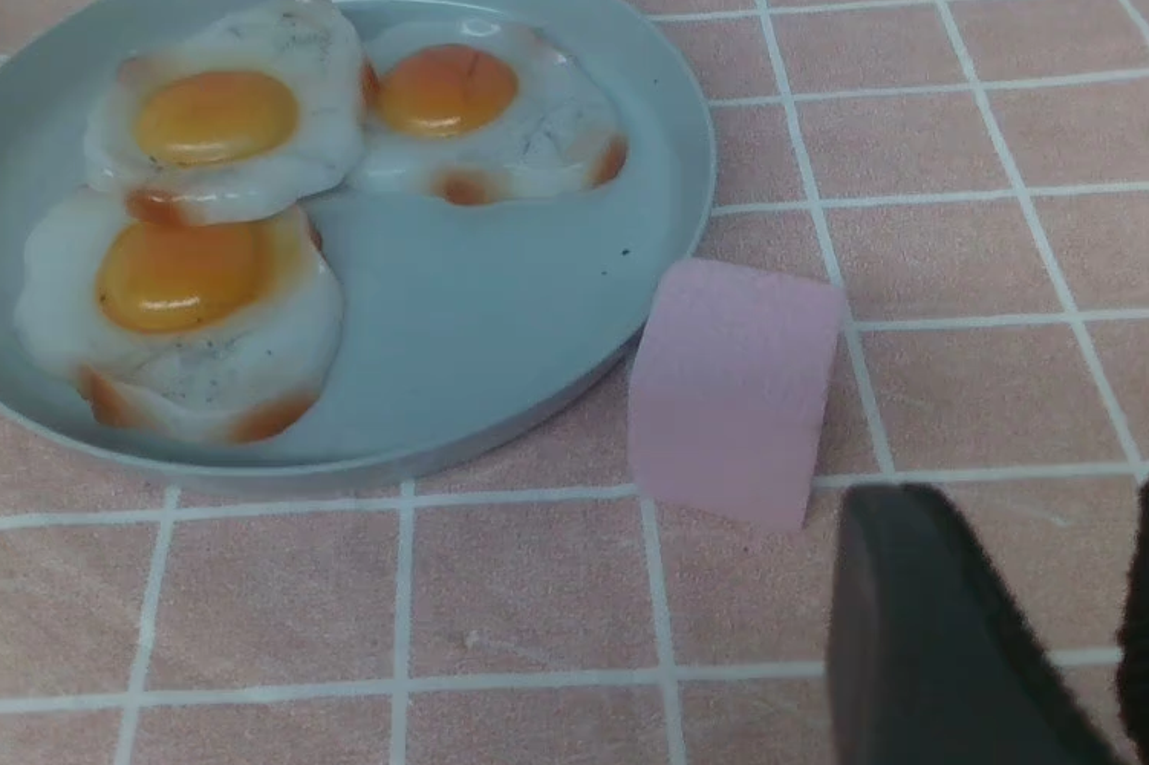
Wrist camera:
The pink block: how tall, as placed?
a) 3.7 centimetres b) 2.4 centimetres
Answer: a) 3.7 centimetres
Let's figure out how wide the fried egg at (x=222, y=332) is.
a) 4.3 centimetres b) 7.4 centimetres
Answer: b) 7.4 centimetres
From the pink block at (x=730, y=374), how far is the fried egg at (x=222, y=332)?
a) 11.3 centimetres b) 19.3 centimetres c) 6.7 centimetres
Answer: a) 11.3 centimetres
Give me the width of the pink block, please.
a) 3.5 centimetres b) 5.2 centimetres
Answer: a) 3.5 centimetres
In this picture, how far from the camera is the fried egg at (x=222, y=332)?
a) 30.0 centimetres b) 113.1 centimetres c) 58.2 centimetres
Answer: a) 30.0 centimetres
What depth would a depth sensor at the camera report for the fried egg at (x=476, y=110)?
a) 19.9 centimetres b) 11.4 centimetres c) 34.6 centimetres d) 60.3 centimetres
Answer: c) 34.6 centimetres
